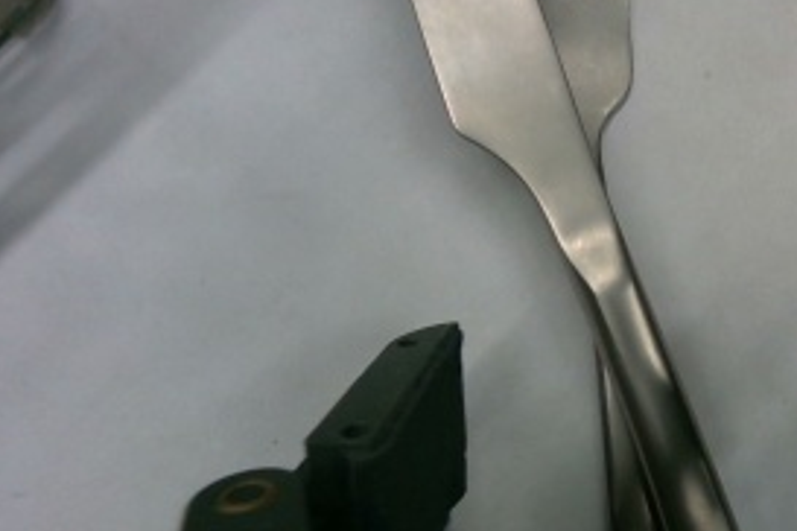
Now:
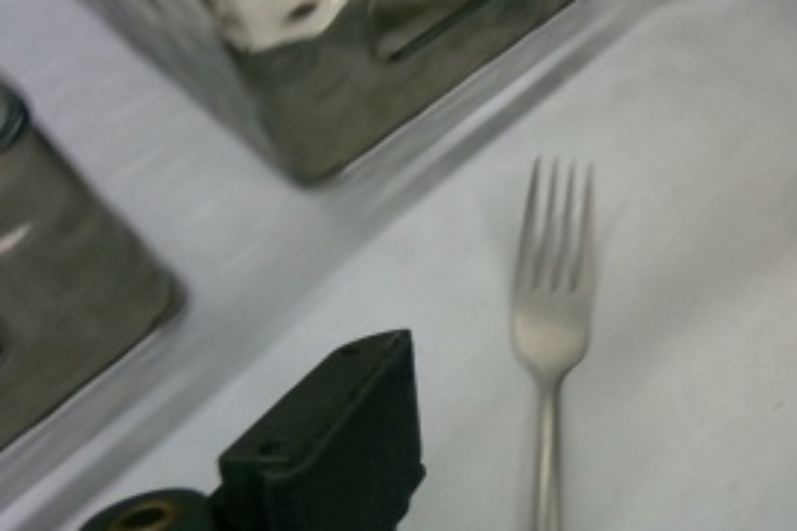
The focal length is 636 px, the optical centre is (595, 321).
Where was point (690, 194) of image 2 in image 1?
out of view
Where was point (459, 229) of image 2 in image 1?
out of view
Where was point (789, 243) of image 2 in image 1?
out of view
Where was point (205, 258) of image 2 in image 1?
out of view
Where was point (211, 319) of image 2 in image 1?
[100, 25]
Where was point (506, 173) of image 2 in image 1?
out of view
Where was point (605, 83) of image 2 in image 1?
out of view
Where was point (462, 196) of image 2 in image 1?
out of view
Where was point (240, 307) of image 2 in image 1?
[141, 8]
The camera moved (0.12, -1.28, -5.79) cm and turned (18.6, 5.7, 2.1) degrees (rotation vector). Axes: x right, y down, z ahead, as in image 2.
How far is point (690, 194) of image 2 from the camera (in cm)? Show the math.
In image 1: out of view, so can't triangulate
Depth ≈ 22.3 cm
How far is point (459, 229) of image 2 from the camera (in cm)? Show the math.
In image 1: out of view, so can't triangulate
Depth ≈ 20.4 cm
